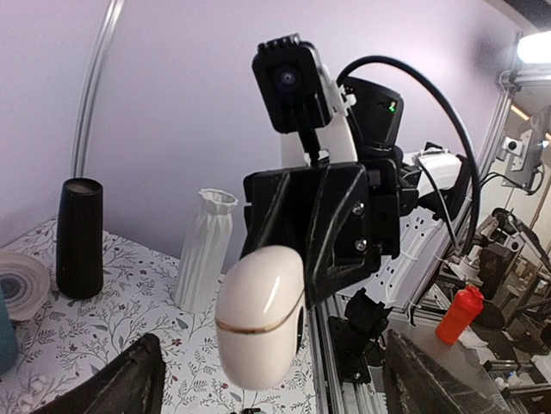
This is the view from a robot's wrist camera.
Operator: Which is the closer of the two, pixel 61,267 or pixel 326,206?
Robot: Pixel 326,206
Operator: Which is the closer of the two, pixel 134,380 or pixel 373,306?
Robot: Pixel 134,380
Operator: Which is the closer of the two, pixel 192,341 or pixel 455,162?
Robot: Pixel 455,162
Operator: What distance is pixel 300,170 from the camera at?
Robot: 16.4cm
